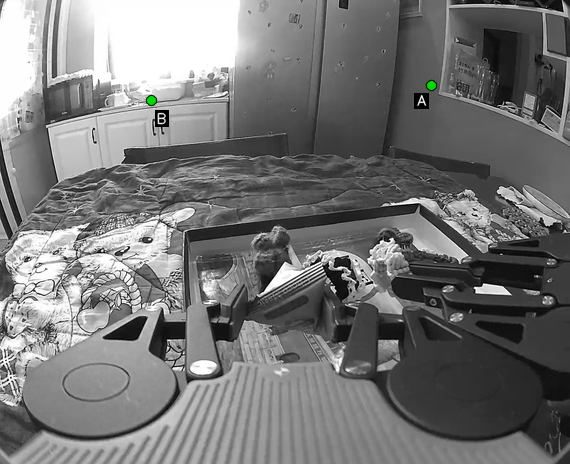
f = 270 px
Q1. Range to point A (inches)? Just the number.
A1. 43.1

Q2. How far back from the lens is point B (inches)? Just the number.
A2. 58.0

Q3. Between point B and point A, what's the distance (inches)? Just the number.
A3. 67.2

